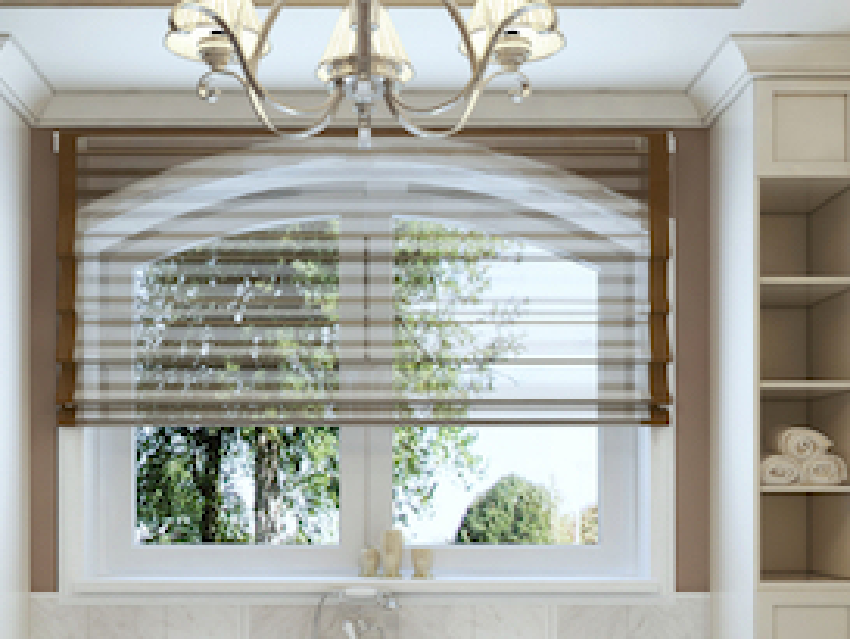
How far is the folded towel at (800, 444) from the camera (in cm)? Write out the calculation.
Endpoints: (776, 435), (829, 453)
Physical span ≈ 16.7 cm
Span in pixels = √((829 - 776)² + (453 - 435)²) = 56 px
Focal length ≈ 1230 px
Distance from the camera = focal length · physical span / span in pixels = 1230 · 16.7 / 56 = 366.8 cm
